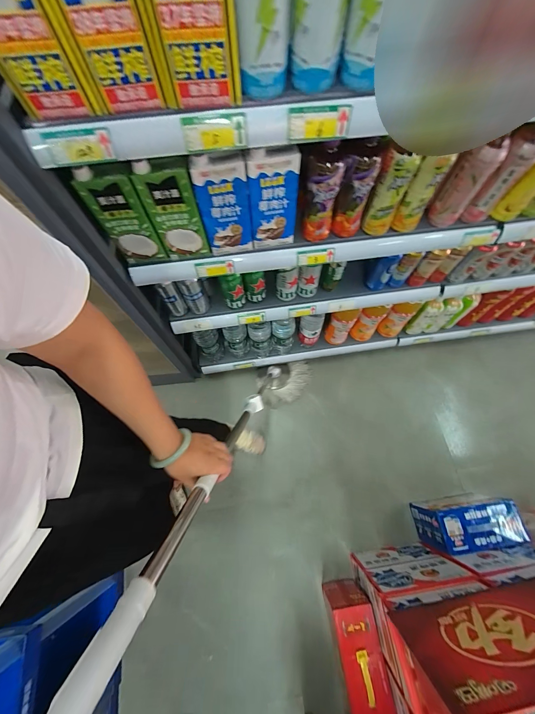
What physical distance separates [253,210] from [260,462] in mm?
1017

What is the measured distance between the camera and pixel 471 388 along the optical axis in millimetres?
1314

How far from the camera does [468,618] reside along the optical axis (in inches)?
17.26

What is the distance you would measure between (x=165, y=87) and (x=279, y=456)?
3.915 ft

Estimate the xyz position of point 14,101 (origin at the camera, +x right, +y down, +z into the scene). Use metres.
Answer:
(-0.327, -0.329, 0.349)

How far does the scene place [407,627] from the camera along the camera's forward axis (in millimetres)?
447

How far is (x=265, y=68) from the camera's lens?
351 millimetres

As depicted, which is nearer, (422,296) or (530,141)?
(530,141)

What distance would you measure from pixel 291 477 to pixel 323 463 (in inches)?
5.97

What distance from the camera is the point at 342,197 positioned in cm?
55.9

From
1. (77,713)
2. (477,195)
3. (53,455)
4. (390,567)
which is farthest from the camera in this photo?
(390,567)

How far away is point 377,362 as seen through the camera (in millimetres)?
1339

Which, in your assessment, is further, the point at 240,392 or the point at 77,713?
the point at 240,392

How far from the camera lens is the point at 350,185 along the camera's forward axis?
530mm

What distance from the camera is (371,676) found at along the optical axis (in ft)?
2.546

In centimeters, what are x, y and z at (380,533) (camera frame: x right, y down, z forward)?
(47.2, 73.9, 113.0)

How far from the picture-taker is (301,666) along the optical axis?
0.989 m

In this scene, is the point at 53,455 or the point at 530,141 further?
the point at 530,141

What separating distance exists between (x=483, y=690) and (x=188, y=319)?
90.4cm

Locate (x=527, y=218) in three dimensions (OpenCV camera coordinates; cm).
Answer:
(61.2, -32.5, 63.5)

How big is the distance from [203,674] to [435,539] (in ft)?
3.240

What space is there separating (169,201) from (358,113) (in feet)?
1.129

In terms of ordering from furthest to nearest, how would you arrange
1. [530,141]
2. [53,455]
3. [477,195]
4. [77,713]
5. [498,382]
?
[498,382]
[477,195]
[530,141]
[53,455]
[77,713]
